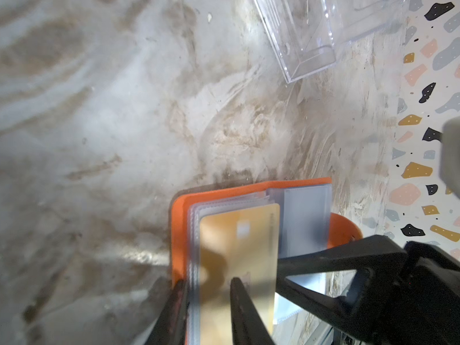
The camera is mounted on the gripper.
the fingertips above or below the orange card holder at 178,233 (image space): Below
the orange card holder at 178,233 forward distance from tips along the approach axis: 1 centimetre
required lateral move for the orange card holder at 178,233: Left
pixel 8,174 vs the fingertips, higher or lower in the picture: Higher
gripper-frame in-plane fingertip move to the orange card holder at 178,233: 1.4 cm left and 2.5 cm up
